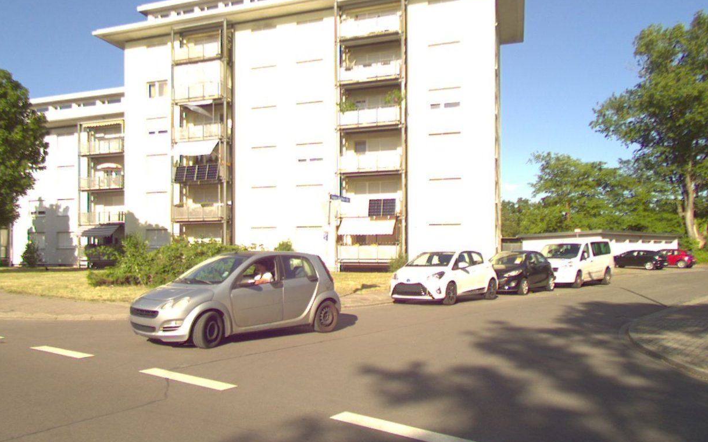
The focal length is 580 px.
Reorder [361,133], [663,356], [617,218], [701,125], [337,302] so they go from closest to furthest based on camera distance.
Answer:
[663,356]
[337,302]
[361,133]
[701,125]
[617,218]

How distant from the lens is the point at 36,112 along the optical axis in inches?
1171

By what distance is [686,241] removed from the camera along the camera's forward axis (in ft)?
197

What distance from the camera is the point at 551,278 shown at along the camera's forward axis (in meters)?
21.7

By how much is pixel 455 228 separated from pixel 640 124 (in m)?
32.4

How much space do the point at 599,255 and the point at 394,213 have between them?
12955 millimetres

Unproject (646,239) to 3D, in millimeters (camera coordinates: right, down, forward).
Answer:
(24696, 1536, 52650)

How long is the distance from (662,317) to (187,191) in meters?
34.7

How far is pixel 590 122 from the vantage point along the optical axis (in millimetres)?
64598

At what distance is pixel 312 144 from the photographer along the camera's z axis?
1553 inches

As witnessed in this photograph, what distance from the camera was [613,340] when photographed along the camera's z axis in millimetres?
10175

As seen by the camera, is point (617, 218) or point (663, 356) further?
point (617, 218)

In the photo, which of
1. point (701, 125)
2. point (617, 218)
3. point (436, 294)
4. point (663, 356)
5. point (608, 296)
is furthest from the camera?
point (617, 218)

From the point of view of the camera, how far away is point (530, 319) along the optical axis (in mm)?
12497

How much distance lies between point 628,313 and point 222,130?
3099cm

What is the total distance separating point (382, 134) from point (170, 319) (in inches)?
1228

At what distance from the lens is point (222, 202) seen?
41.5 m

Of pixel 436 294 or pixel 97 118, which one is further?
pixel 97 118

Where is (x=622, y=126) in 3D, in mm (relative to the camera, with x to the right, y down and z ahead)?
(27653, -9539, 64390)

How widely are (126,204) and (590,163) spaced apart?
4878 cm

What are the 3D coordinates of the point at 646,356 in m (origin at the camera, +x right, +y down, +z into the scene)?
(4.09, 1.87, 8.67)

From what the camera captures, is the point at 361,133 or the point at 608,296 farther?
the point at 361,133

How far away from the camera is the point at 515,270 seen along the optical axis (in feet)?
64.5
